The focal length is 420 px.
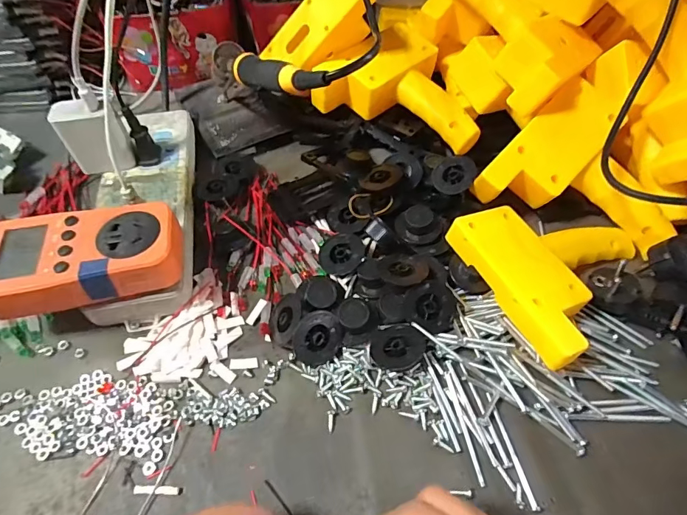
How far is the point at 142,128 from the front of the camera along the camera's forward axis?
388 millimetres

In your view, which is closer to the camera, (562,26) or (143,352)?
(143,352)

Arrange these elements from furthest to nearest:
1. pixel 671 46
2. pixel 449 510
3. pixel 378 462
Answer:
pixel 671 46
pixel 378 462
pixel 449 510

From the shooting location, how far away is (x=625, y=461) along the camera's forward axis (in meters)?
0.269

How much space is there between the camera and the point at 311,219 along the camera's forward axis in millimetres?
394

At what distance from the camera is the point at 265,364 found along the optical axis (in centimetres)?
30.7

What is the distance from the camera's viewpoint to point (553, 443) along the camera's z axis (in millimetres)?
274

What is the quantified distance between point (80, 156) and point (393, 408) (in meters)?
0.344

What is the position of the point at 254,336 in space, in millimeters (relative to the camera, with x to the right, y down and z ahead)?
(-68, 60, 323)

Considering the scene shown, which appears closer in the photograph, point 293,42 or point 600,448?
point 600,448

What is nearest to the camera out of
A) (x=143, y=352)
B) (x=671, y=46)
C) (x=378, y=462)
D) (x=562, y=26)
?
(x=378, y=462)

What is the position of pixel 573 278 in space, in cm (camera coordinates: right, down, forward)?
(16.9, 1.5, 30.7)

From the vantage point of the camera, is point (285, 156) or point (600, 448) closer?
point (600, 448)

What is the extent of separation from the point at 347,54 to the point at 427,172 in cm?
15.4

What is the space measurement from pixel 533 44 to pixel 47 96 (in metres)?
0.541

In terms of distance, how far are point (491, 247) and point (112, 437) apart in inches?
11.54

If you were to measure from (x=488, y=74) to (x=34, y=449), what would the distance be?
47.6cm

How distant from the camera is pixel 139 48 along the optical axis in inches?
19.39

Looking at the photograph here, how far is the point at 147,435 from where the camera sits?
277 mm

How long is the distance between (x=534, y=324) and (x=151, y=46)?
0.508 meters

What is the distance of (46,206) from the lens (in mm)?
405

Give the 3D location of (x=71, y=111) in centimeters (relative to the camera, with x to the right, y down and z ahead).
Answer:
(-22.9, -12.3, 36.0)

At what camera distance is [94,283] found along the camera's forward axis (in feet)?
0.939
